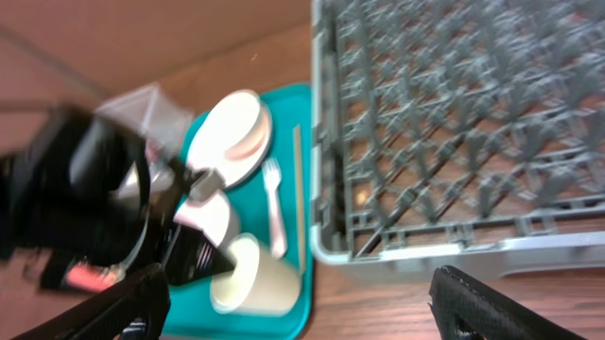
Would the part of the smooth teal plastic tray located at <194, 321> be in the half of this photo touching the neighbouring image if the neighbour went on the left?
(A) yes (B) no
(A)
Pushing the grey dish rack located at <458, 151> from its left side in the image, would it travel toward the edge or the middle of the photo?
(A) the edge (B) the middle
(A)
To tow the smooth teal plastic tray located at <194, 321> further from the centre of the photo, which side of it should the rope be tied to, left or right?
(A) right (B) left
(B)
